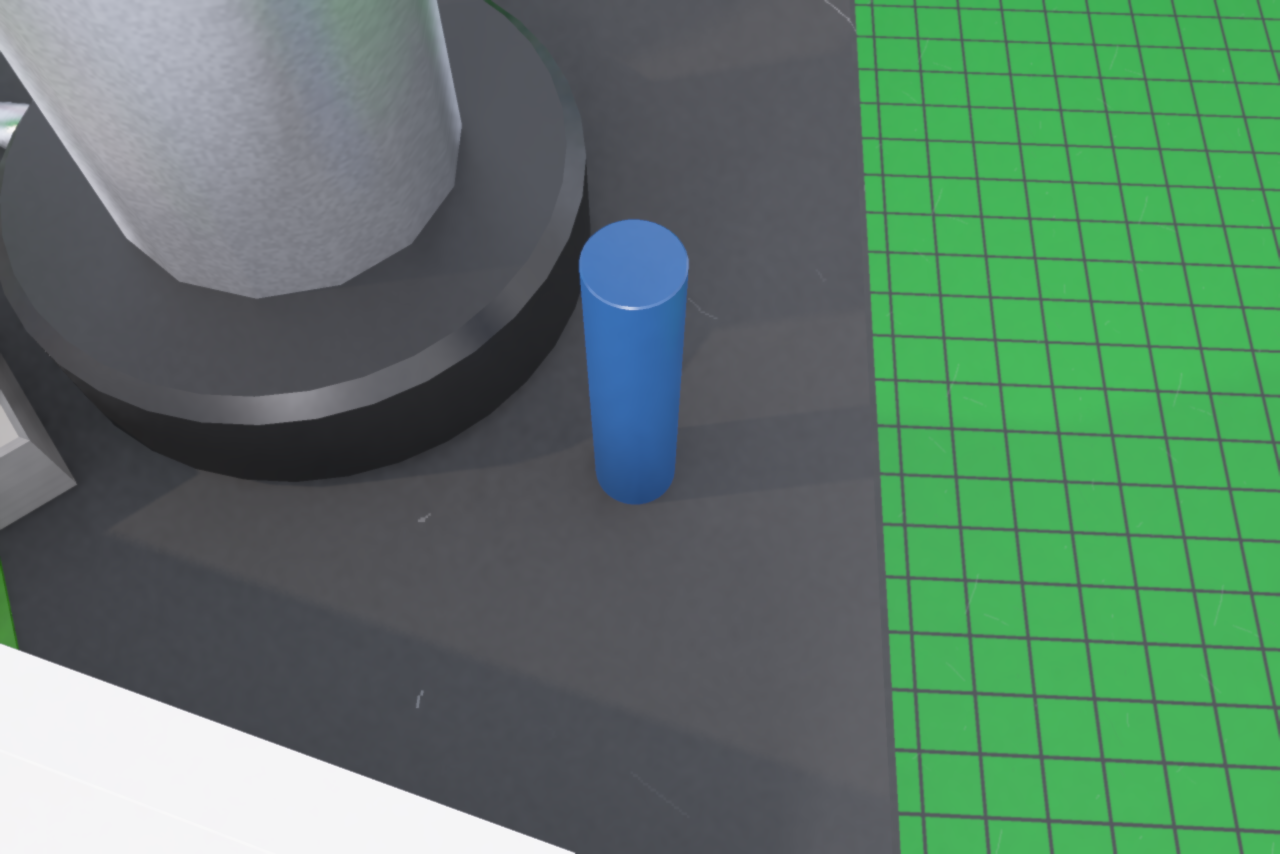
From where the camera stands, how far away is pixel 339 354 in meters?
0.221

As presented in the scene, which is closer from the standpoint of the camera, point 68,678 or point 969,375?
point 68,678

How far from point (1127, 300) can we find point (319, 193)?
0.969 meters

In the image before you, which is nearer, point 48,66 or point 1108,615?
point 48,66

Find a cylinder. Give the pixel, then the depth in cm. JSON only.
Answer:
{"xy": [634, 354], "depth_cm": 18.7}

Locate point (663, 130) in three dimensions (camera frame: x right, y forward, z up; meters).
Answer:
(0.006, 0.292, 0.077)

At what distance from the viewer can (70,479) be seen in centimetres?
24.2

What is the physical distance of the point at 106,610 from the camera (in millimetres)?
234

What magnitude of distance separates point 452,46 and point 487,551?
0.115 meters

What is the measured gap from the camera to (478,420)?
0.249 metres

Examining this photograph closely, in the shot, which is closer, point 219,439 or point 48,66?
point 48,66

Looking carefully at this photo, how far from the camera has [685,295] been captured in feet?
0.600

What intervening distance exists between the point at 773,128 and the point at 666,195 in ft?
0.116

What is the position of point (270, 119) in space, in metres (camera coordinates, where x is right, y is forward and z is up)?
(-0.061, 0.185, 0.050)

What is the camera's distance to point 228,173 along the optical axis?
0.194 meters

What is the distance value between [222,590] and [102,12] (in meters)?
0.120

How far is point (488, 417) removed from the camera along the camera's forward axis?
25.4 cm

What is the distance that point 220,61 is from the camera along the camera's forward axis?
17.3 cm
